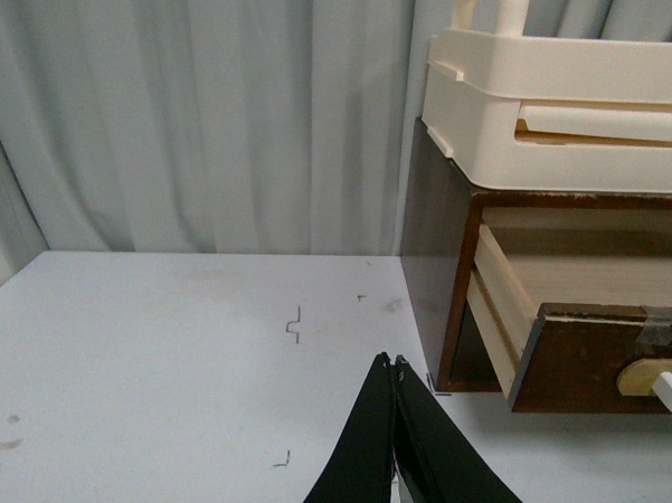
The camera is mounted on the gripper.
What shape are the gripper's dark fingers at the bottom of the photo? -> They are long and taper to narrow tips.
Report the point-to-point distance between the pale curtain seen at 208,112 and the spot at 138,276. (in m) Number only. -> 0.251
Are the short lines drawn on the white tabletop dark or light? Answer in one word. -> Dark
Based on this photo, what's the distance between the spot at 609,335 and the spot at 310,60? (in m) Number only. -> 0.458
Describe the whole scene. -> A white table with a few marks on it stands in front of a pale grey curtain. On the right is a dark brown wooden cabinet with an open drawer, and cream plastic racks or trays are stacked on top of it. The dark tips of a gripper point into view from the bottom.
